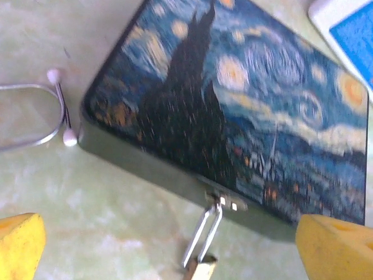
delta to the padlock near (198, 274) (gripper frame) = right: 1 inch, then down: 5 inches, then forward: 2 inches
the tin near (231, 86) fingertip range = 5 inches
